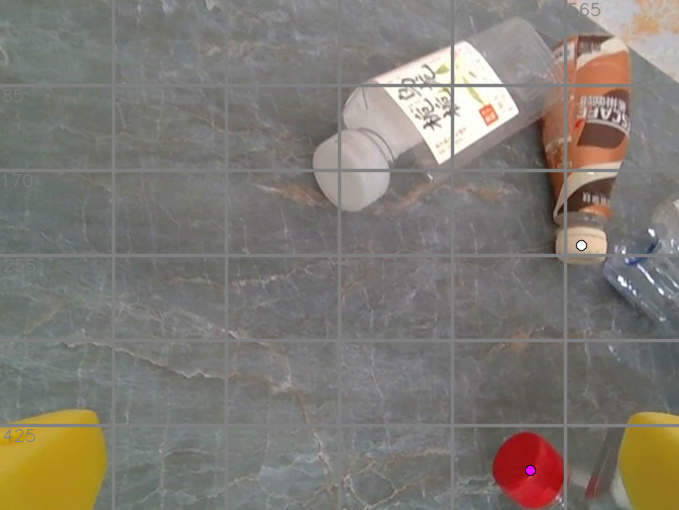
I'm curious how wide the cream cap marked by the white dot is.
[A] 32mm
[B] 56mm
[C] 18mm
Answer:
A
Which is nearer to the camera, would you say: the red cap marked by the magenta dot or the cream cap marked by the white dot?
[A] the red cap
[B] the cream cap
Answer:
A
